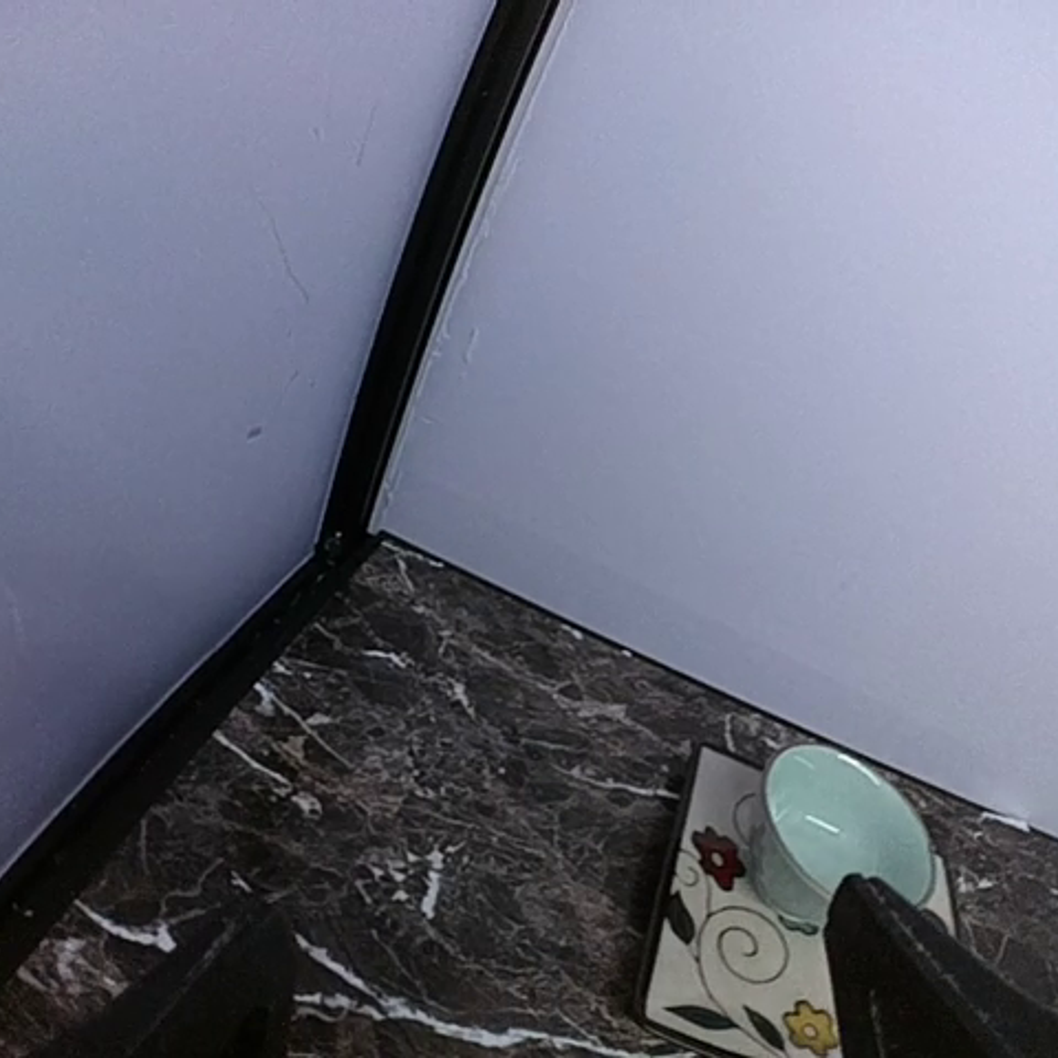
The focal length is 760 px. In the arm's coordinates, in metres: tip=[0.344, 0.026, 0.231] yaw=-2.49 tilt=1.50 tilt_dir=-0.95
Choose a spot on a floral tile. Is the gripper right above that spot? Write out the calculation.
Floral tile: at (732, 975)
Spot straight below the gripper: below the image
Offset right in the image ≈ 0.183 m
Offset up in the image ≈ 0.126 m
Image right, in the arm's axes = (cos(yaw), sin(yaw)) = (cos(-2.49), sin(-2.49)) = (-0.795, -0.606)
Image up, in the arm's axes = (-sin(yaw), cos(yaw)) = (0.606, -0.795)
Move = offset right × image right + offset up × image up = 0.183 × (-0.795, -0.606) + 0.126 × (0.606, -0.795) = (-0.069, -0.211) m
Goal = tip + move = (0.344, 0.026) + (-0.069, -0.211) = (0.275, -0.185) m
Length of the move = √((-0.069)² + (-0.211)²) = 0.222 m
Lined up (within 0.02 m)? 0.222 ≥ 0.02, so no
